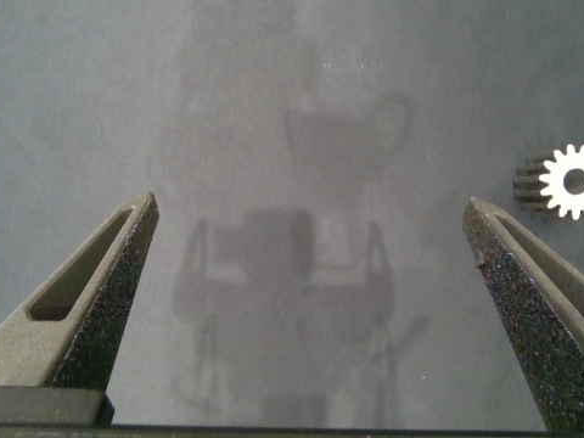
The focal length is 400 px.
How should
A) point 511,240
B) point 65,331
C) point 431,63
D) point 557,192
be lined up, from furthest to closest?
point 431,63 > point 557,192 > point 511,240 > point 65,331

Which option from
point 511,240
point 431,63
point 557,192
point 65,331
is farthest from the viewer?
point 431,63

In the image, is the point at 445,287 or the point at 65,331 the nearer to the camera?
the point at 65,331

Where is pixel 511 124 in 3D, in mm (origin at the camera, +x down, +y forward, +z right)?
(-59, 250, 137)

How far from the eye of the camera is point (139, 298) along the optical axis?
242 mm

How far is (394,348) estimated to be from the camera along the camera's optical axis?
0.251m

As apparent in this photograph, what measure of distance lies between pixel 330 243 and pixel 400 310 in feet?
0.202

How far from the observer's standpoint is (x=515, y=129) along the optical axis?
25.1 centimetres

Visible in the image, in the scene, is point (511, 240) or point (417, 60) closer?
point (511, 240)

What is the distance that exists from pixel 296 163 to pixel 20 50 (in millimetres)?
182

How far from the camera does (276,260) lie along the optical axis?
0.246m

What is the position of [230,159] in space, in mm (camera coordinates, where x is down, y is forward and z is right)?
(-36, 242, -38)

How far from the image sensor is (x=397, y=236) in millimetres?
249

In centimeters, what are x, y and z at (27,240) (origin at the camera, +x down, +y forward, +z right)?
(1.3, 23.6, -16.3)

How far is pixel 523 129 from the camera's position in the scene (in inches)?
9.87

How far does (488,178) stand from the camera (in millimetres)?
251

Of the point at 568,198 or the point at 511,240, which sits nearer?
the point at 511,240

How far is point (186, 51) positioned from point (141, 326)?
0.565 ft

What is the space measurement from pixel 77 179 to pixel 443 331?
0.247 metres

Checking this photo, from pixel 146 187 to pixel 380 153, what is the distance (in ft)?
0.478

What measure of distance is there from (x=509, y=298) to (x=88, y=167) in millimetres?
231

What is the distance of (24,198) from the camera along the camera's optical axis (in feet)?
0.771

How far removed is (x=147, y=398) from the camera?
0.799ft
